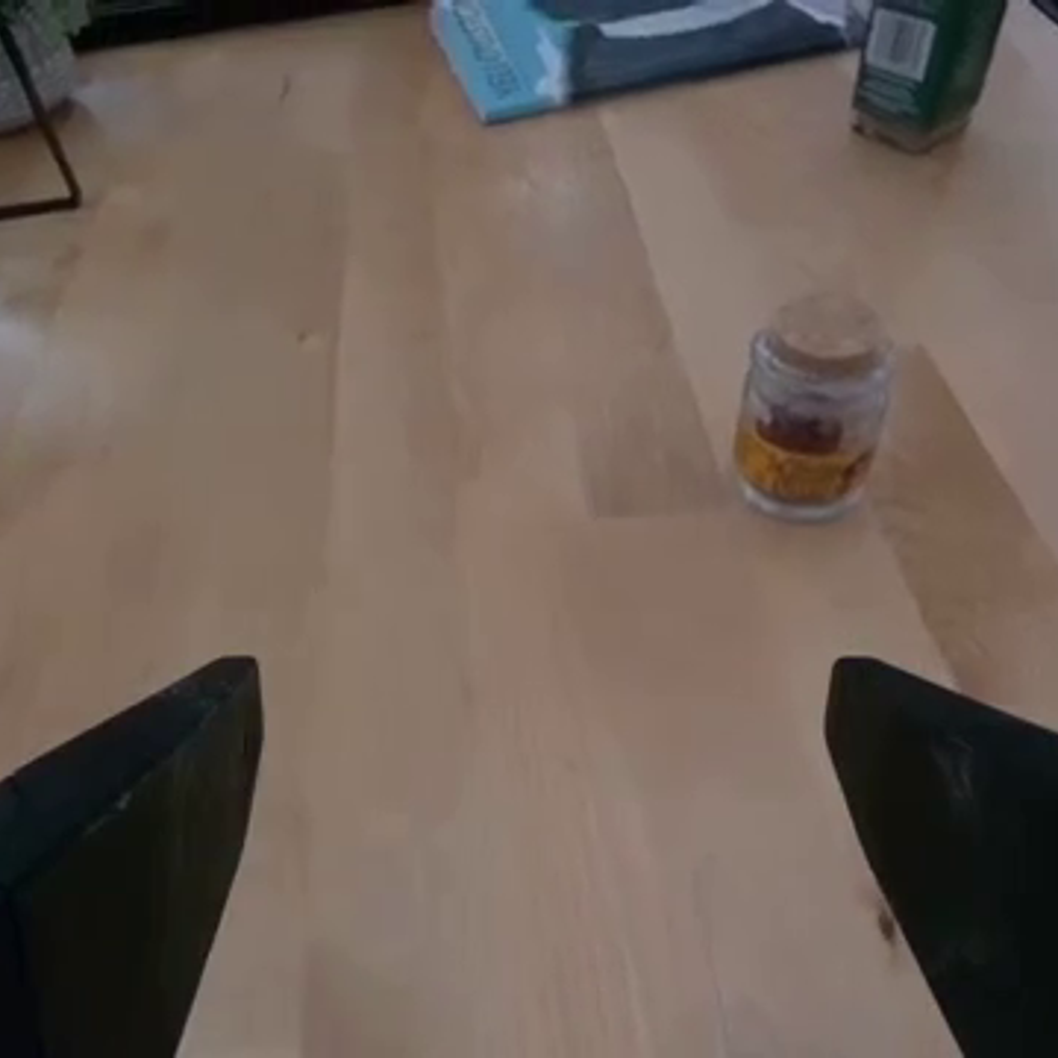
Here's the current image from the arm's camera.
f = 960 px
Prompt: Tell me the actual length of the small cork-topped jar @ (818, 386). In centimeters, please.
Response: 6.5 cm

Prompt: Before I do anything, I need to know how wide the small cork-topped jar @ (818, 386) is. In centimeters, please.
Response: 3.7 cm

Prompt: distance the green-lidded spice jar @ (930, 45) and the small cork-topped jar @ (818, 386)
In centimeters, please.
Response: 23.9 cm

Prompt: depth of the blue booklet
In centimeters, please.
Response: 51.4 cm

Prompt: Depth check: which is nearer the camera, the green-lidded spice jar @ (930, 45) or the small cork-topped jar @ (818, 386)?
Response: the small cork-topped jar

